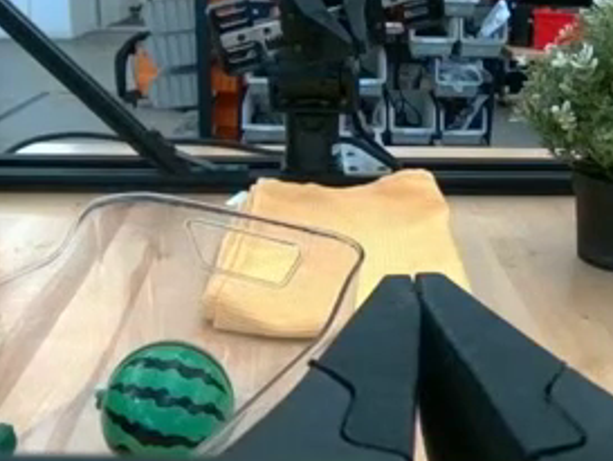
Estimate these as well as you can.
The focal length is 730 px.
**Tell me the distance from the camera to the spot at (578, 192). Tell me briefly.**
Around 57.3 cm.

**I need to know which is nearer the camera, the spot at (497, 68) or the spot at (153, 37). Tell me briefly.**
The spot at (497, 68) is in front.

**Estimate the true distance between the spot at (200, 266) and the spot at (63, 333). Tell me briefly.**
Around 12.9 cm.

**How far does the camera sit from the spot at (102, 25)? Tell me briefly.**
Roughly 478.0 cm.

